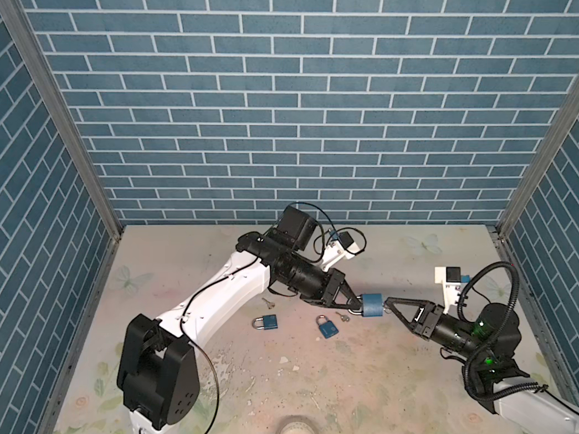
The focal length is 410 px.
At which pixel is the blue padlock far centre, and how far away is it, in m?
(328, 329), 1.001 m
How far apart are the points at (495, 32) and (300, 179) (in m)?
0.552
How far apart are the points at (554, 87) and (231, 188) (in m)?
0.832
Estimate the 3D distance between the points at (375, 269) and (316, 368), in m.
0.345
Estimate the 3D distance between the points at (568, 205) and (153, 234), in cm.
112.3
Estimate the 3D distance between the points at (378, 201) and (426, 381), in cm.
52.5
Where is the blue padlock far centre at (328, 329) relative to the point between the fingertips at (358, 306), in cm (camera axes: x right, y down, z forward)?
-4.0, 7.8, 21.6
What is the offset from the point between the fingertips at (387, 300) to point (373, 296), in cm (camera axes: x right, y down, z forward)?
-2.8, -0.9, -0.4
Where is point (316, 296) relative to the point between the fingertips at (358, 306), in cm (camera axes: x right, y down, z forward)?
-8.4, -2.5, -5.7
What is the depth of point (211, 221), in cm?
126.2
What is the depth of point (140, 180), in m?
1.142
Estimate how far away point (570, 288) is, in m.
0.987
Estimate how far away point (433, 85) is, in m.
0.929
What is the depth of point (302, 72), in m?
0.906
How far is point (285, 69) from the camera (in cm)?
90.0
